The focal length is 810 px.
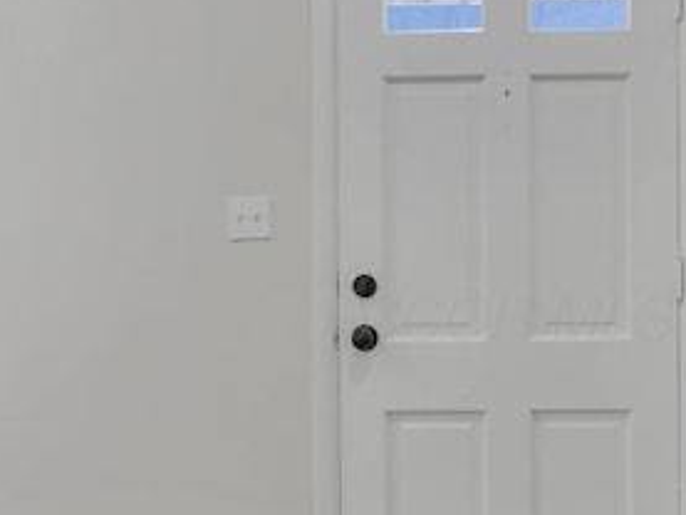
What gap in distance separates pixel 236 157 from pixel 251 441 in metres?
0.75

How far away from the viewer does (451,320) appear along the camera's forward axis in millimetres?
2072

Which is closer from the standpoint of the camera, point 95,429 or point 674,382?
point 674,382

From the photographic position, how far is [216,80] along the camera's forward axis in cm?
227

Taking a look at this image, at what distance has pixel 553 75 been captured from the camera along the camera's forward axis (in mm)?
2035

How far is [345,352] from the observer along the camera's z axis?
2131mm

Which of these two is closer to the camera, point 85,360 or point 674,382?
point 674,382

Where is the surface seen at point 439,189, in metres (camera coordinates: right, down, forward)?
(0.26, -0.17, 2.09)

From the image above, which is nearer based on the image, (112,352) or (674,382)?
(674,382)

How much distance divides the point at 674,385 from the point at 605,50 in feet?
2.87

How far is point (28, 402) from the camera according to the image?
2349 mm

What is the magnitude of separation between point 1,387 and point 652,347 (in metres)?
1.73

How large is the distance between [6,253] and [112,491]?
69 centimetres

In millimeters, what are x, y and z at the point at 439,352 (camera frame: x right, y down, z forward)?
(252, 246, 2065)

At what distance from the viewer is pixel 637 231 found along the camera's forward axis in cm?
197

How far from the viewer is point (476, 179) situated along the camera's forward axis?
2.07 meters

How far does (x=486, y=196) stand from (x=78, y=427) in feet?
4.08

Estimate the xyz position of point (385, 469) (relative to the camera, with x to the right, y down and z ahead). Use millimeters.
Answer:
(113, 551, 2087)

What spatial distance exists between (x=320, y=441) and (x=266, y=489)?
0.20 m

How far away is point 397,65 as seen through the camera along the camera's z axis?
6.99 feet

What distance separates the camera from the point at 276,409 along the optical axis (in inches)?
85.9
